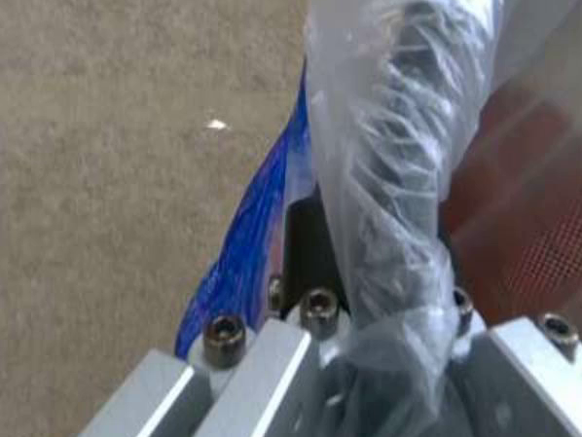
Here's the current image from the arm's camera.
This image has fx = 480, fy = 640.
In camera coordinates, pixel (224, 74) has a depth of 51.5 centimetres.
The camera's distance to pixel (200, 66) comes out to 51.0 centimetres.
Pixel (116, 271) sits 40.3 centimetres from the camera.
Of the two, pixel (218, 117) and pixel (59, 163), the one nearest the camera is pixel (59, 163).
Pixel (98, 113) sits 45.0 centimetres from the camera.
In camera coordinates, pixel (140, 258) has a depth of 41.4 centimetres.
